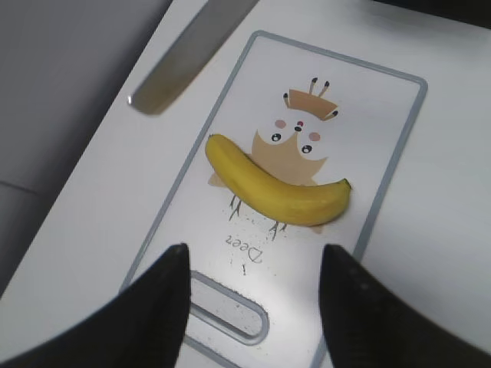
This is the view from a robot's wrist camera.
Operator: Which side of the plastic banana are the jaws on in the picture, left or right?
Options: left | right
Robot: left
Operator: Express, in the camera's frame, the shift needed to bring the plastic banana at column 294, row 205 to the location of the blade at column 147, row 97: left/right, up/down, forward/back.
Options: left: 17.1cm, down: 12.6cm, forward: 11.6cm | left: 17.1cm, up: 12.6cm, forward: 11.6cm | right: 17.1cm, down: 12.6cm, forward: 11.6cm | right: 17.1cm, up: 12.6cm, forward: 11.6cm
Robot: left: 17.1cm, up: 12.6cm, forward: 11.6cm
